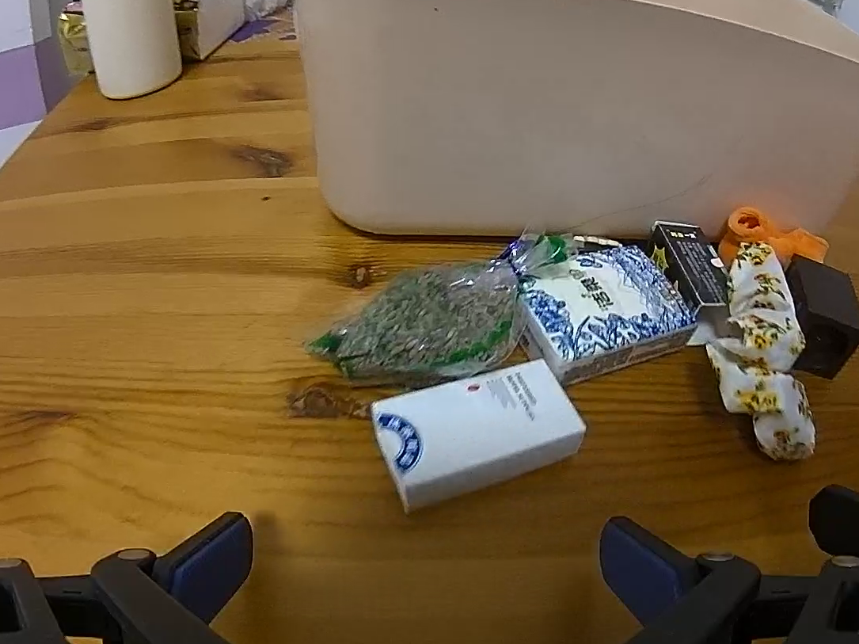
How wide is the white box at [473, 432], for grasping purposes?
About 3.4 cm across.
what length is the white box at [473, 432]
My estimate is 6.2 cm.
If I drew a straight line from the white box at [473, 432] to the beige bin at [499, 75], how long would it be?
roughly 11.9 cm
